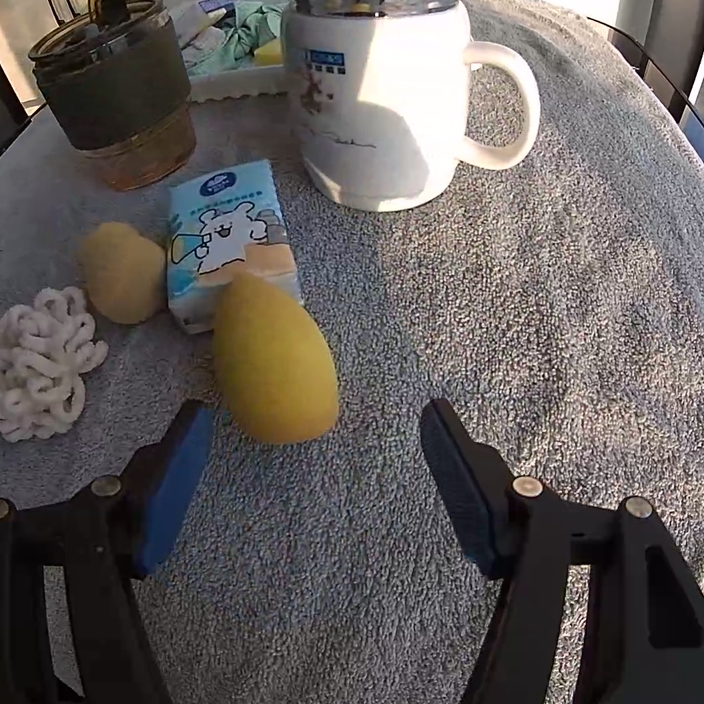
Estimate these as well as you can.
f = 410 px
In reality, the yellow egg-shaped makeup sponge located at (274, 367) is 36 millimetres wide.
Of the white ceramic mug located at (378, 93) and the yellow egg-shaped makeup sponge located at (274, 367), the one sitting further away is the white ceramic mug.
